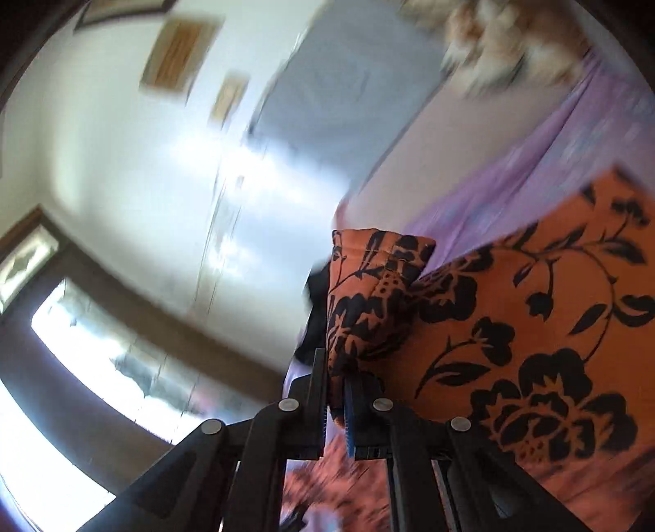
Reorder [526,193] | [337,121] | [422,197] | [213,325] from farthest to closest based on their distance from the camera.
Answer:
[213,325]
[337,121]
[422,197]
[526,193]

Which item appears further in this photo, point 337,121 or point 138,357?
point 138,357

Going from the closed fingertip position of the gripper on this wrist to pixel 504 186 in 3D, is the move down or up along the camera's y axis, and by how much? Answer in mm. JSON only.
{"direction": "up", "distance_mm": 214}

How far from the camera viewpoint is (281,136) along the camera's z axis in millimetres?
568

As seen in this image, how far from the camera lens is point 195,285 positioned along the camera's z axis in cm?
111.7

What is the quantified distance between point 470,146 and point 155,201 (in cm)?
112.7

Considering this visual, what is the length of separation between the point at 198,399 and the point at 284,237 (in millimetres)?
824

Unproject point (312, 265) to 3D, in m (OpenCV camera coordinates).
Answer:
(-0.074, -0.088, 0.957)

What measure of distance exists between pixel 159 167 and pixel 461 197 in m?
1.034

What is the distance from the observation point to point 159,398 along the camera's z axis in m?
0.848

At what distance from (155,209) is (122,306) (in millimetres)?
548

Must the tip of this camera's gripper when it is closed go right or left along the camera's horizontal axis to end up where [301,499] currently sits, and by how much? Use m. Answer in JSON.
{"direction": "left", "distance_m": 0.071}

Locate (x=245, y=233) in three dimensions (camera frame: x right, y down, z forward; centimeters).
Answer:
(-33.1, -21.0, 89.8)

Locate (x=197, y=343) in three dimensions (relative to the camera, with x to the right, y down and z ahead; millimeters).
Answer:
(-681, 278, 1119)

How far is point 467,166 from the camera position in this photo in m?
0.365

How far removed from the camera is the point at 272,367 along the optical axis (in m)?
1.265

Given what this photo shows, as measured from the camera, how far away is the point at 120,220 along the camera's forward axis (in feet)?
2.953

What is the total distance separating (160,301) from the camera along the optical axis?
3.689ft

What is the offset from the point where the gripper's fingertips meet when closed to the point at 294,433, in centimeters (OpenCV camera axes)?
(-1.3, 0.9, -6.1)

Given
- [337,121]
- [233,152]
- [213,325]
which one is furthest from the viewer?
[213,325]

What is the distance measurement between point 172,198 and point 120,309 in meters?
0.660

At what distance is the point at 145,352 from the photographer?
3.040ft

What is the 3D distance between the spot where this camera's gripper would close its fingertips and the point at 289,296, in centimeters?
96.9

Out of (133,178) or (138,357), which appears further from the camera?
(138,357)

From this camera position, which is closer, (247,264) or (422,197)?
(422,197)

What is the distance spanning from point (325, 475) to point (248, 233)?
0.823 m

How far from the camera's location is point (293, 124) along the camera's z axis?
21.32 inches
